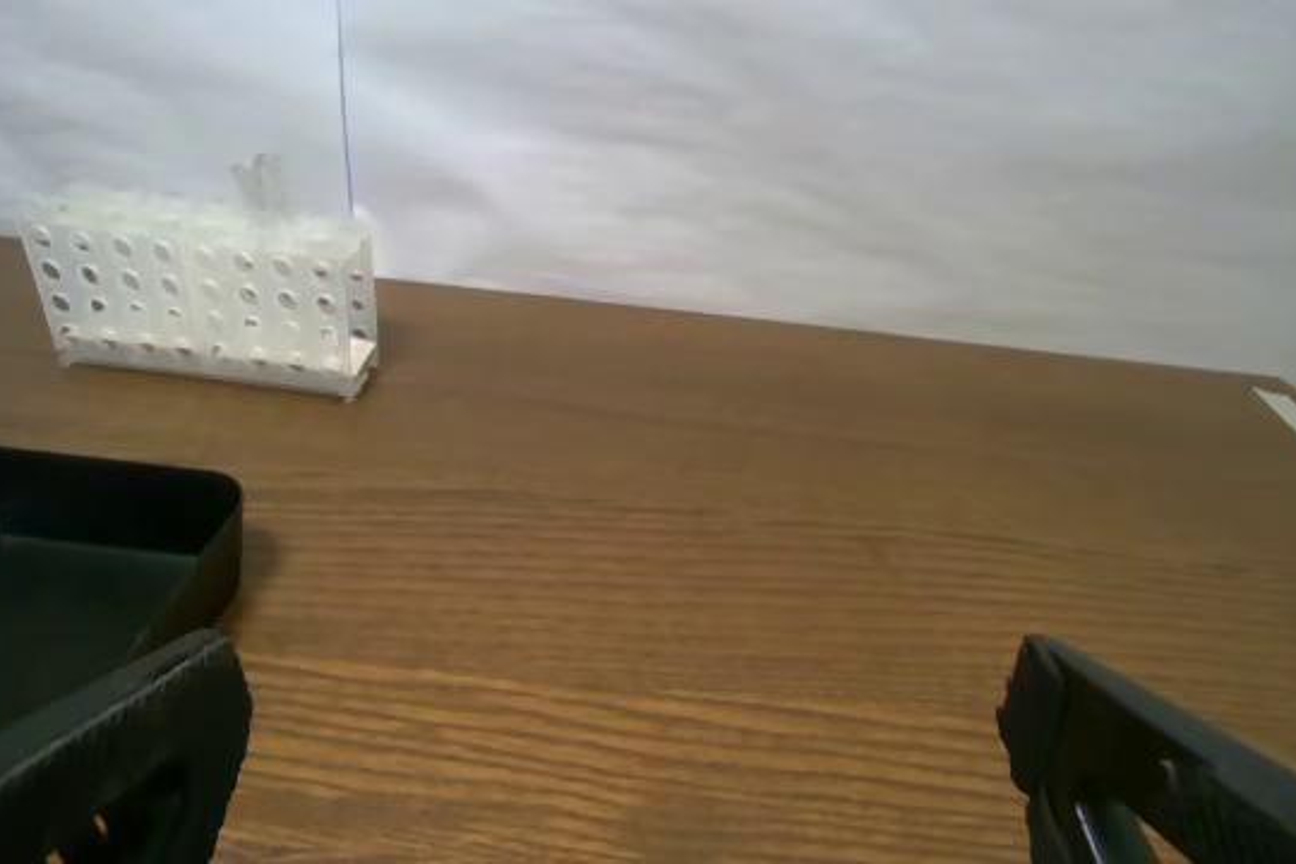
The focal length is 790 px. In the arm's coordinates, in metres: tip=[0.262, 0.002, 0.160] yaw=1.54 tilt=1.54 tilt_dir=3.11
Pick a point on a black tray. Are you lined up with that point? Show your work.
Black tray: at (102, 577)
Going straight down, the gripper lands: below the picture
Gap right in the picture ~ -0.207 m
Gap up in the picture ~ 0.180 m
Picture right, in the arm's axes = (cos(yaw), sin(yaw)) = (cos(1.54), sin(1.54)) = (0.031, 1.000)
Picture up, in the arm's axes = (-sin(yaw), cos(yaw)) = (-1.000, 0.031)
Move = gap right * picture right + gap up * picture up = -0.207 * (0.031, 1.000) + 0.180 * (-1.000, 0.031) = (-0.186, -0.201) m
Target = tip + move = (0.262, 0.002) + (-0.186, -0.201) = (0.076, -0.199) m
Length of the move = sqrt((-0.186)**2 + (-0.201)**2) = 0.274 m
Lined up (within 0.02 m)? 0.274 >= 0.02, so no
